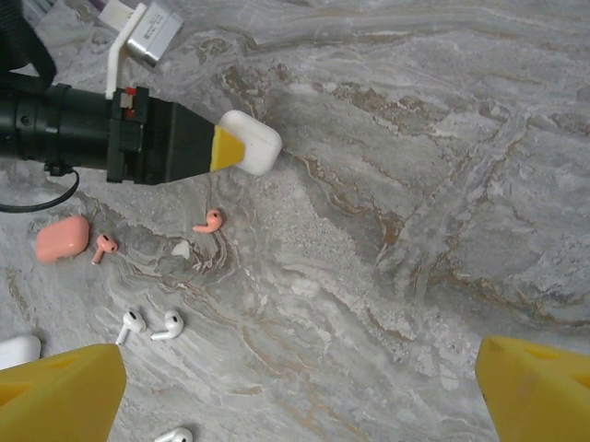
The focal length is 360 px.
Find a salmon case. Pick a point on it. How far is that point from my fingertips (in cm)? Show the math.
Where the fingertips would meet: pixel (300, 357), depth ~ 9.4 cm
Salmon case: pixel (63, 238), depth ~ 37.9 cm
Ahead = object depth - fingertip depth = 37.9 - 9.4 = 28.5 cm
Right of the fingertips ~ -24.9 cm
Down from the fingertips ~ -1.7 cm
Total distance = sqrt(ahead**2 + right**2 + down**2) = sqrt(28.5**2 + (-24.9)**2 + (-1.7)**2) = 37.9 cm
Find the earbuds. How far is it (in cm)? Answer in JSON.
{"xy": [167, 324], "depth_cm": 31.0}
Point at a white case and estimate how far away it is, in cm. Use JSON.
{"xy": [250, 142], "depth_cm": 28.6}
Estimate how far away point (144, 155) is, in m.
0.231
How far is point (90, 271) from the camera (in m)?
0.375
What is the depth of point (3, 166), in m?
0.500
